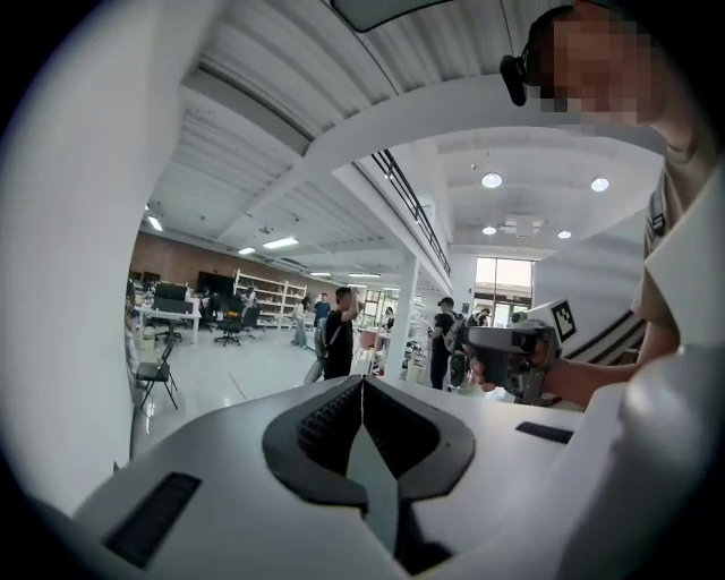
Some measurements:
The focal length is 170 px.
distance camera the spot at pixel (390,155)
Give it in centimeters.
234.1 centimeters
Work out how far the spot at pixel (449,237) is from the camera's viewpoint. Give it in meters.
7.036 meters
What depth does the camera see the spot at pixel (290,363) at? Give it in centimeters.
370.1 centimeters
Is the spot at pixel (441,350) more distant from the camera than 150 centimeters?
yes
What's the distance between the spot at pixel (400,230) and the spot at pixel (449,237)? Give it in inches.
229.1 inches
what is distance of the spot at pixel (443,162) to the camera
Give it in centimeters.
403.2 centimeters
